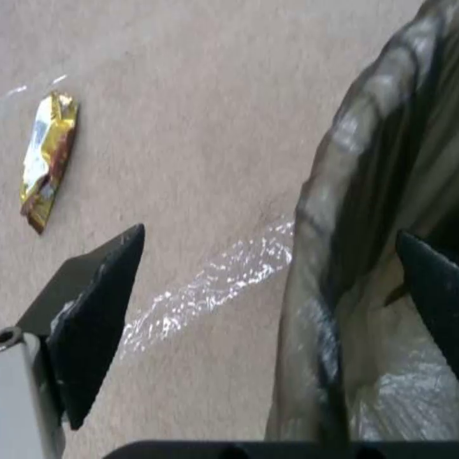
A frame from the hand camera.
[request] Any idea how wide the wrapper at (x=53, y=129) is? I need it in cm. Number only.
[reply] 6.1
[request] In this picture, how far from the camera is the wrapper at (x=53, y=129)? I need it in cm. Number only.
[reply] 47.1
